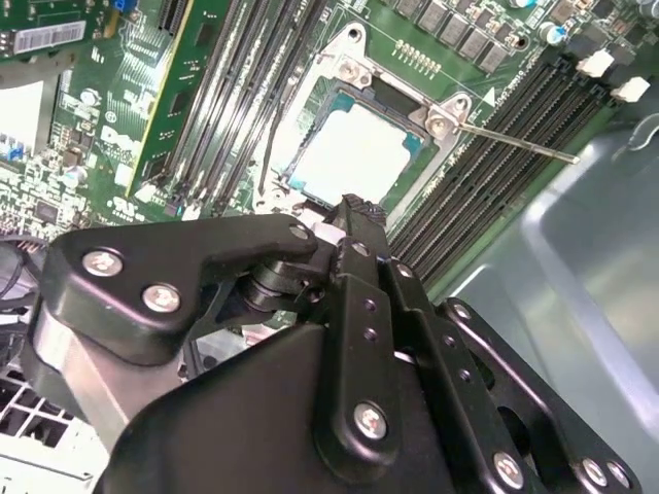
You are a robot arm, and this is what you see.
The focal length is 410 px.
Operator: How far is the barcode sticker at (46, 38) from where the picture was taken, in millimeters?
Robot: 130 mm.
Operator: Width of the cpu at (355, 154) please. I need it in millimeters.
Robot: 44 mm.
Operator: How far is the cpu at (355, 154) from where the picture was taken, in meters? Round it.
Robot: 0.19 m.
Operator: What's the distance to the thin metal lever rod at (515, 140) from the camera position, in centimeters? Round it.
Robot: 19 cm.
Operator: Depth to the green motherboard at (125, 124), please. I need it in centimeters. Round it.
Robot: 19 cm.
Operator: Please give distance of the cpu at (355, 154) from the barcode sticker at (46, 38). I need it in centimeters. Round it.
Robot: 12 cm.
